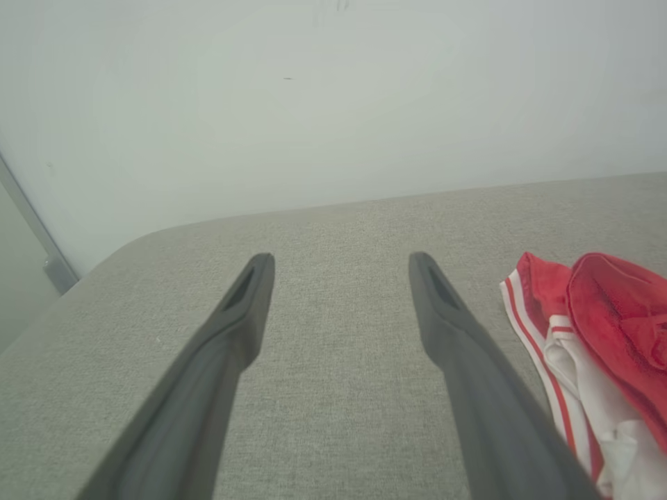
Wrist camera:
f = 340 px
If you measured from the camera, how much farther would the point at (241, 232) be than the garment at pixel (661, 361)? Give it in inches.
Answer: 12.1 inches.
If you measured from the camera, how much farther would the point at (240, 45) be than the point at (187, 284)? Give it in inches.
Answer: 7.4 inches.
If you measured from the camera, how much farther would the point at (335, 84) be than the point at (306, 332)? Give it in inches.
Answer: 11.8 inches.
